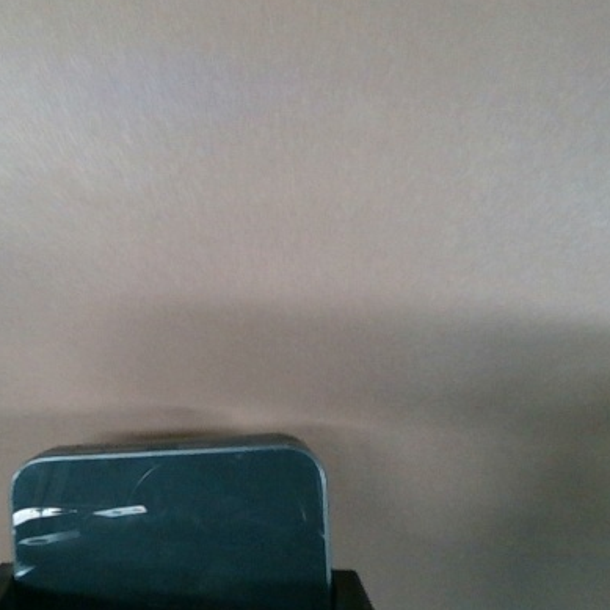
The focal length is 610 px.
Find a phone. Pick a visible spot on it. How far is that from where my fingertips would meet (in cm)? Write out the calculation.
Where the fingertips would meet: pixel (183, 592), depth: about 16.4 cm
Phone: pixel (173, 563), depth: about 13.9 cm
Ahead = object depth - fingertip depth = 13.9 - 16.4 = -2.5 cm
Right of the fingertips: about -0.1 cm
Down from the fingertips: about -1.6 cm
Distance = sqrt(ahead^2 + right^2 + down^2) = sqrt((-2.5)^2 + (-0.1)^2 + (-1.6)^2) = 3.0 cm
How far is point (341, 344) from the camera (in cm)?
17.3
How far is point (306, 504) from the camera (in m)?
0.137
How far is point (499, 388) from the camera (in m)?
0.176
